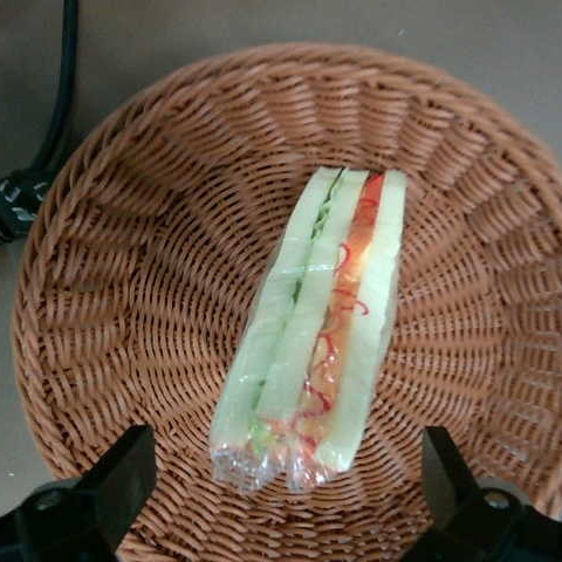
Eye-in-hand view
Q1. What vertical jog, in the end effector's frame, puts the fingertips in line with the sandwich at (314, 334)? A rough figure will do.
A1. The gripper should go 0.03 m up.

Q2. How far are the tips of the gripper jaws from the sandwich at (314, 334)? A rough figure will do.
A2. About 0.04 m straight-line.

